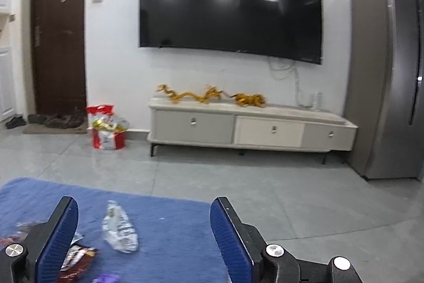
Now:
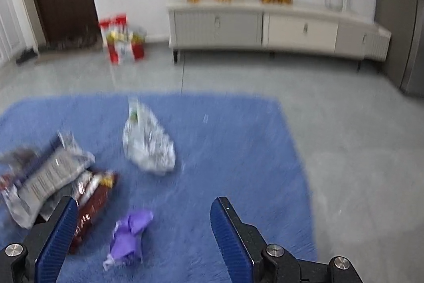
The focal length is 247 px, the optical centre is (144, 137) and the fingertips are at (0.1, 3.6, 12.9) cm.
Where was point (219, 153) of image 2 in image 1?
[169, 243]
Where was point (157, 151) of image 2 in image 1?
[125, 237]
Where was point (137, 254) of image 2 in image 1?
out of view
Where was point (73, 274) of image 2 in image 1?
out of view
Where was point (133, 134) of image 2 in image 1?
[109, 224]
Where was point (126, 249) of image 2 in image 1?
out of view
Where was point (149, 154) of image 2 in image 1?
[119, 239]
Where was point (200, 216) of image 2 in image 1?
[149, 282]
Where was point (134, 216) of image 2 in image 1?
[106, 276]
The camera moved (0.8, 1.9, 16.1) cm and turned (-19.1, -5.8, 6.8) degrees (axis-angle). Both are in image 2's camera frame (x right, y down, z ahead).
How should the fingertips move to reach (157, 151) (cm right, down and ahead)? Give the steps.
Same point in image 1: (125, 237)
Lens distortion: small
Without the rotation = (125, 237) rotated by (19.1, 5.8, -6.8) degrees = (157, 150)
Disparity in y = 150 − 151 = -1 px, too small to triangulate
Depth ≈ 31.2 cm
Right of the camera = (x − centre x) × depth / focal length = (157 − 144) × 31.2 / 247 = 1.6 cm
Down from the camera = (y − centre y) × depth / focal length = (151 − 137) × 31.2 / 247 = 1.8 cm
From the fingertips = (right, down, depth) − fingertips = (1.6, 1.8, 31.2) − (0.1, 3.6, 12.9) = (1.5, -1.8, 18.3) cm
Between the fingers? no
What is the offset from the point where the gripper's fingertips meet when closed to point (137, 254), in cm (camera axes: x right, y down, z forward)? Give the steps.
Same point in image 1: out of view, so can't triangulate
Depth ≈ 21.3 cm
Right of the camera ≈ -0.6 cm
Down from the camera ≈ 10.9 cm
From the fingertips = (right, down, depth) − fingertips = (-0.6, 10.9, 21.3) − (0.1, 3.6, 12.9) = (-0.7, 7.3, 8.4) cm
Between the fingers? no
